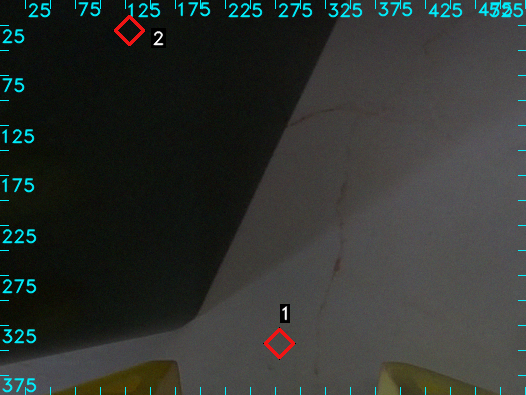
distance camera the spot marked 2 ~7 centimetres.
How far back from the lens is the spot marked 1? ~11 centimetres.
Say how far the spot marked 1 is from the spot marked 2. ~7 centimetres.
